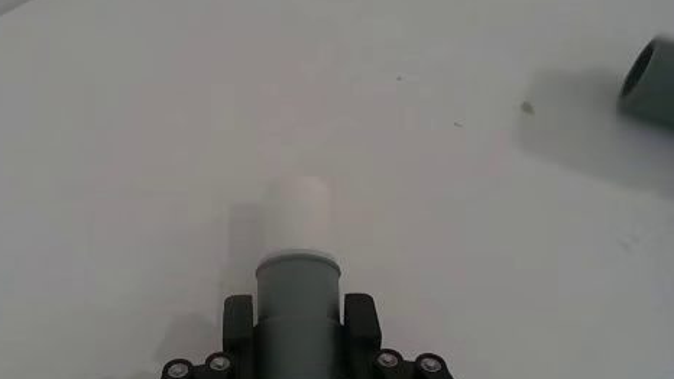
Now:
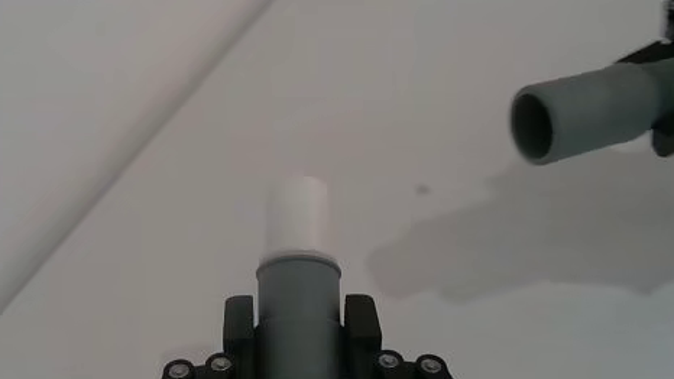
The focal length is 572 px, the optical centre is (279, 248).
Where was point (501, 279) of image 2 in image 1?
[564, 224]
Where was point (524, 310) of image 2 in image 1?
[584, 269]
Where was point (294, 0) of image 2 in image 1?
out of view
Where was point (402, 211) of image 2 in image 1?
[467, 106]
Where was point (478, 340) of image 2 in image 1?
[521, 286]
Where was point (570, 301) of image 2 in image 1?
[638, 276]
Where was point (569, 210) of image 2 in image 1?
[660, 172]
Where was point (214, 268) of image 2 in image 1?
[211, 97]
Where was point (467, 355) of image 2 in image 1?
[505, 300]
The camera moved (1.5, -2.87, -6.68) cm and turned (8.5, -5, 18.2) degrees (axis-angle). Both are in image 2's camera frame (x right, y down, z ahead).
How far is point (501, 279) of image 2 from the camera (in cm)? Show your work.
In image 1: (564, 224)
Lens distortion: small
Without the rotation = (564, 224) rotated by (-8.5, 5, -18.2) degrees = (617, 209)
Shift in x = 617 - 501 = 116 px
Pixels from centre = 617 - 279 = 338 px
Depth = (focal length · move right - pixels from centre · move ahead) / shift = (572 · 1.5 - 338 · (-6.68)) / 116 = (858 - (-2257.84)) / 116 = 3115.84 / 116 = 26.9 cm
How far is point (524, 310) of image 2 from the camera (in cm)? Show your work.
In image 1: (584, 269)
Lens distortion: small
Without the rotation = (584, 269) rotated by (-8.5, 5, -18.2) degrees = (656, 246)
Shift in x = 656 - 524 = 132 px
Pixels from centre = 656 - 279 = 377 px
Depth = (focal length · move right - pixels from centre · move ahead) / shift = (572 · 1.5 - 377 · (-6.68)) / 132 = (858 - (-2518.36)) / 132 = 3376.36 / 132 = 25.6 cm
